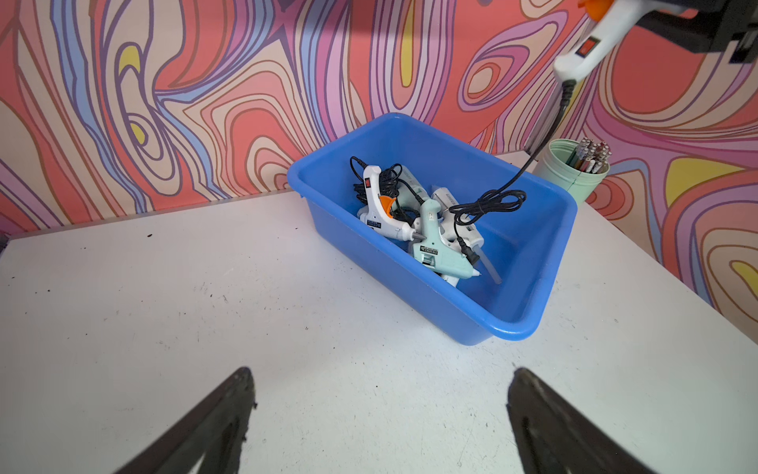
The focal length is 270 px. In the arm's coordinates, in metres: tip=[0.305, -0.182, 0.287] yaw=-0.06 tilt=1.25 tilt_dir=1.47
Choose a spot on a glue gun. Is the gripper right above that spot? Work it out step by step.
Glue gun: at (375, 214)
Spot straight below the gripper: (354, 469)
Error right in the image ≈ 0.014 m
Error up in the image ≈ 0.304 m
Image right, in the arm's axes = (cos(yaw), sin(yaw)) = (cos(-0.06), sin(-0.06)) = (0.998, -0.060)
Image up, in the arm's axes = (-sin(yaw), cos(yaw)) = (0.060, 0.998)
Move = error right × image right + error up × image up = 0.014 × (0.998, -0.060) + 0.304 × (0.060, 0.998) = (0.032, 0.303) m
Target = tip + move = (0.305, -0.182) + (0.032, 0.303) = (0.337, 0.121) m
Distance to move = √(0.032² + 0.303²) = 0.305 m
Lined up (within 0.02 m)? 0.305 ≥ 0.02, so no
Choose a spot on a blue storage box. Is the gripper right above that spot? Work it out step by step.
Blue storage box: at (477, 310)
Spot straight below the gripper: (354, 469)
Error right in the image ≈ 0.124 m
Error up in the image ≈ 0.117 m
Image right, in the arm's axes = (cos(yaw), sin(yaw)) = (cos(-0.06), sin(-0.06)) = (0.998, -0.060)
Image up, in the arm's axes = (-sin(yaw), cos(yaw)) = (0.060, 0.998)
Move = error right × image right + error up × image up = 0.124 × (0.998, -0.060) + 0.117 × (0.060, 0.998) = (0.131, 0.109) m
Target = tip + move = (0.305, -0.182) + (0.131, 0.109) = (0.436, -0.073) m
Distance to move = √(0.131² + 0.109²) = 0.170 m
Lined up (within 0.02 m)? 0.170 ≥ 0.02, so no
